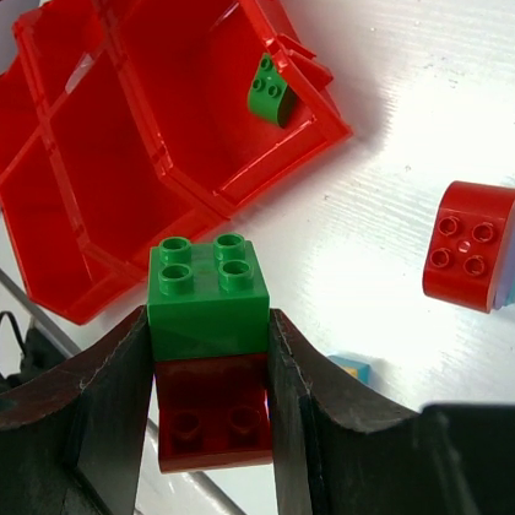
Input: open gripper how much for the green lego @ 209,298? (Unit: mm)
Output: 31 mm or so.
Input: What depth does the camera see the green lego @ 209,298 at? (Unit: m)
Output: Roughly 0.124 m from the viewpoint.
